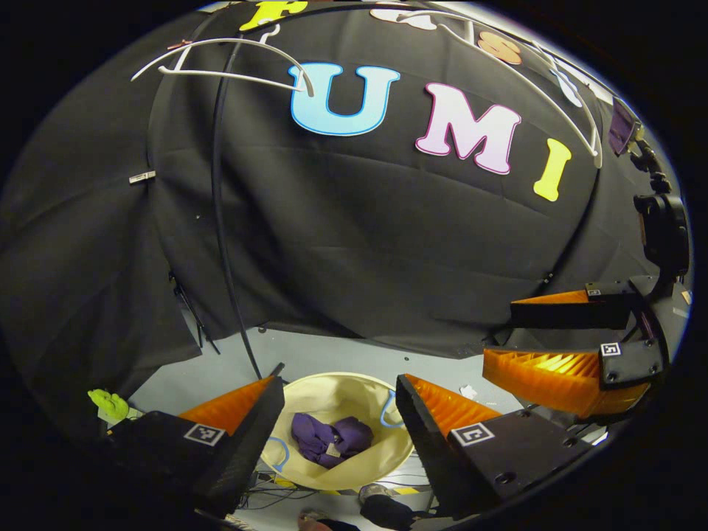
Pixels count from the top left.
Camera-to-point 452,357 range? 42.7 in
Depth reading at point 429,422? 3.2 in
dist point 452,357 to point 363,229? 35.7 in
